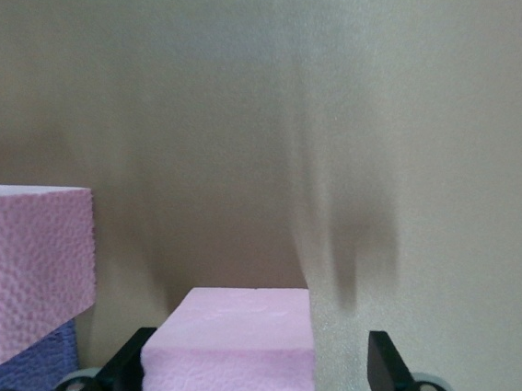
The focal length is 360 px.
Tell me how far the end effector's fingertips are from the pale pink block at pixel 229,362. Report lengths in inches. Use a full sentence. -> The gap between the jaw tips and the pale pink block at pixel 229,362 is about 2 in.
